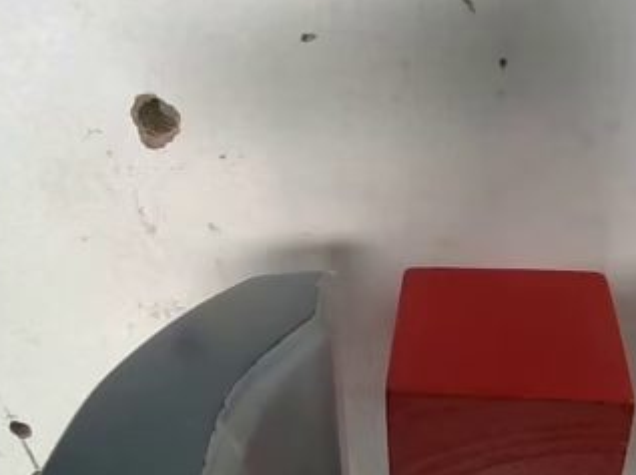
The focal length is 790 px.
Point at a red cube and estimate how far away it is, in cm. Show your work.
Location: (512, 395)
Edge pixels: (387, 411), (630, 417)
Size in the image = sqrt((630 - 387)^2 + (417 - 411)^2) = 243 px
Physical size ≈ 3.7 cm
Distance from the camera = focal length * physical size / size in the image = 790 * 3.7 / 243 = 12.0 cm
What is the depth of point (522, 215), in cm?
14.8
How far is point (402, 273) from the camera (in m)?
0.160
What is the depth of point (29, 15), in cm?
14.0
